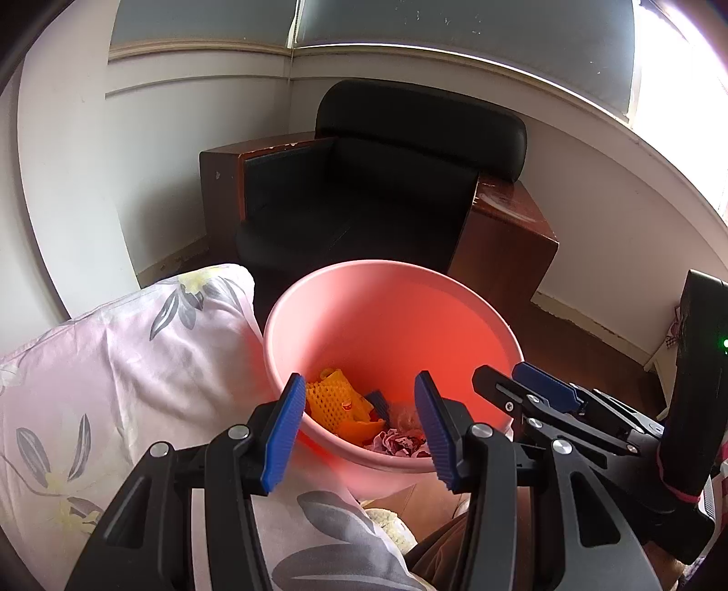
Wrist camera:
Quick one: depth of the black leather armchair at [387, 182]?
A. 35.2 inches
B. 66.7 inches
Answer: A
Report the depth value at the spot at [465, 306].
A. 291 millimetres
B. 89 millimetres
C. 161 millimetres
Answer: A
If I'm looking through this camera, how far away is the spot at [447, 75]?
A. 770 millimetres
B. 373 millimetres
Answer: A
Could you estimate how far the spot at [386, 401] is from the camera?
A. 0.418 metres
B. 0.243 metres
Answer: A
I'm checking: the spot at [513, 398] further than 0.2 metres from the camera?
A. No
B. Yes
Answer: A
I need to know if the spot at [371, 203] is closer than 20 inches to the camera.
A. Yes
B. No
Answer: B
